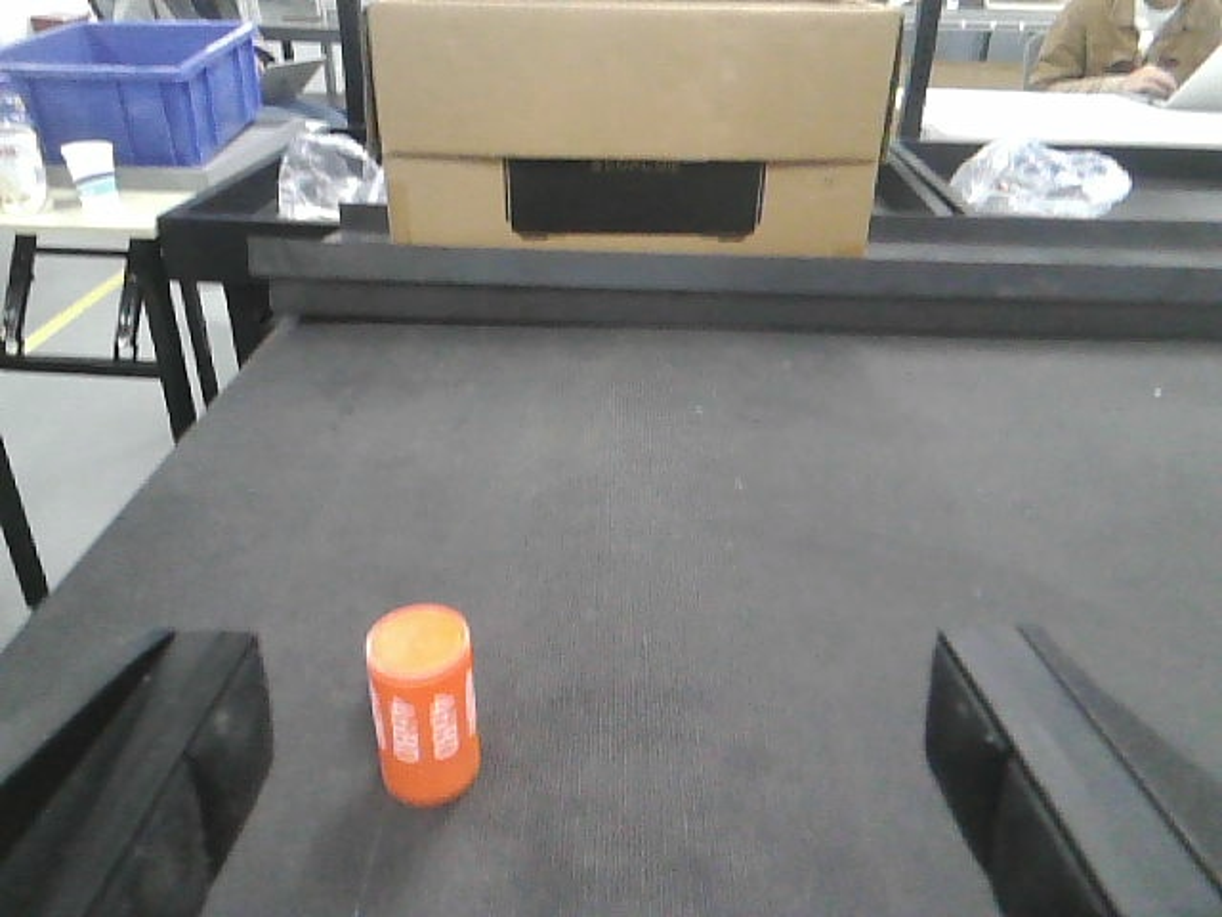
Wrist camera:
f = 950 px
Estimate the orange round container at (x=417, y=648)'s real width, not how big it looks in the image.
4.4 cm.

